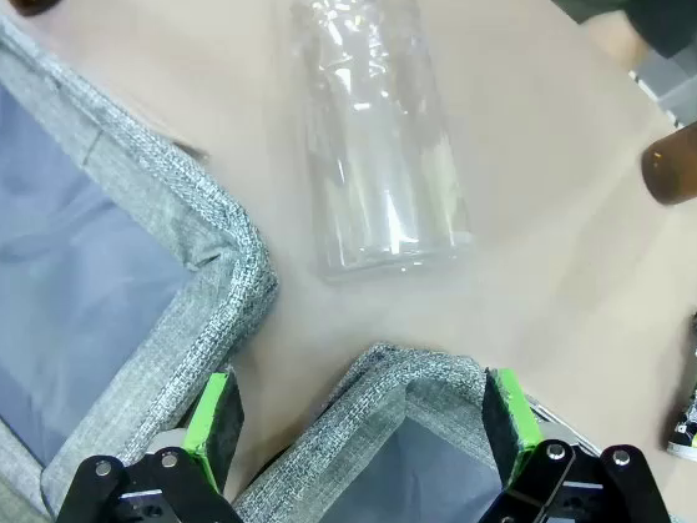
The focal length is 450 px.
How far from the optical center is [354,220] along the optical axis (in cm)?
26.9

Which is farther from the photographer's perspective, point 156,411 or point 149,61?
point 149,61

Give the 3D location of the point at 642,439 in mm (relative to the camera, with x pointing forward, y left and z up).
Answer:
(280, -229, -139)

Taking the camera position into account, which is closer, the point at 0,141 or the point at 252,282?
the point at 252,282

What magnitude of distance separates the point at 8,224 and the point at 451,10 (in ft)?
1.13

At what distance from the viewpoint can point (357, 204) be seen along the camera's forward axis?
0.886ft

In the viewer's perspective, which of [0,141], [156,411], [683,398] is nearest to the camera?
[156,411]

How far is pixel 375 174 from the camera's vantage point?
274 millimetres

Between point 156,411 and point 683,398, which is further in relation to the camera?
point 683,398

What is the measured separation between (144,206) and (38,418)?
0.15 metres

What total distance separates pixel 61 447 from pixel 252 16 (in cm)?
30.4

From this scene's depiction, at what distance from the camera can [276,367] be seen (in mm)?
251

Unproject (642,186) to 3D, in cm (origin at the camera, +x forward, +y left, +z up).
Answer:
(30.6, -23.6, 6.0)

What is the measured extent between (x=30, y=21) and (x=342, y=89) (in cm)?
25.7

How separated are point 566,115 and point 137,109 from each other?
0.30 m

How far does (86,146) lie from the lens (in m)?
0.23

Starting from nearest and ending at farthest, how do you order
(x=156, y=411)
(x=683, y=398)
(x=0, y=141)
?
(x=156, y=411) < (x=0, y=141) < (x=683, y=398)

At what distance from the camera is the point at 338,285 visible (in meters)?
0.26

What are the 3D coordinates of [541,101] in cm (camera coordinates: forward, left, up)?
(30.0, -14.3, 11.9)

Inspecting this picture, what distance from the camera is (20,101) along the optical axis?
23.5 centimetres

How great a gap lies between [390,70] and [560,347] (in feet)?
0.72

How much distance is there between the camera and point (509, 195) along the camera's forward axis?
0.937ft

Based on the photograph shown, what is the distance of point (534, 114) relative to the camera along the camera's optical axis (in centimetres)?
29.7
